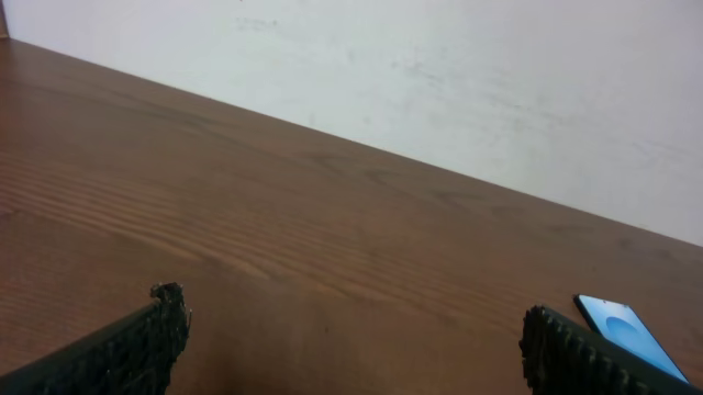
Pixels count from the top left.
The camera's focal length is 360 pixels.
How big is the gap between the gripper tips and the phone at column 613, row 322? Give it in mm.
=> About 430 mm.
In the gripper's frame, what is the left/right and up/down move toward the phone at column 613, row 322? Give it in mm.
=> 290 mm right and 226 mm down.
